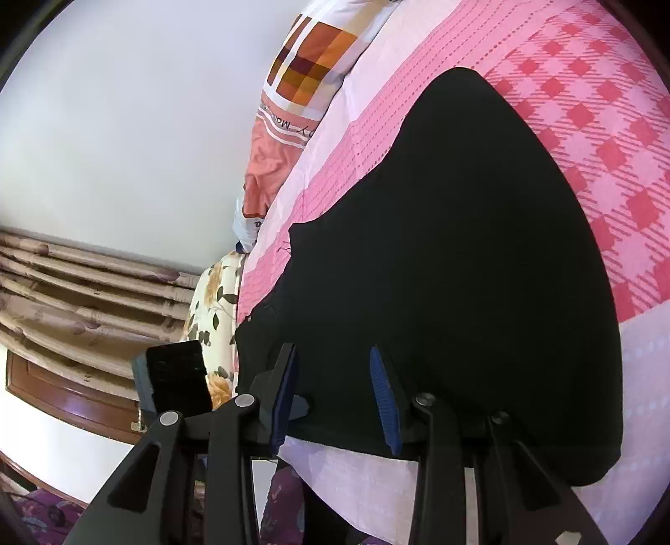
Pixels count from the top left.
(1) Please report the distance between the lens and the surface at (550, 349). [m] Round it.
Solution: 0.07
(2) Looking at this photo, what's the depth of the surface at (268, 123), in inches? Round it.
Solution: 18
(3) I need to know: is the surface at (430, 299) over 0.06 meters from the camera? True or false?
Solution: True
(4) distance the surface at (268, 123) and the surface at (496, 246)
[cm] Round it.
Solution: 51
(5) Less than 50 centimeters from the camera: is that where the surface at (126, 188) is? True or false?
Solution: False
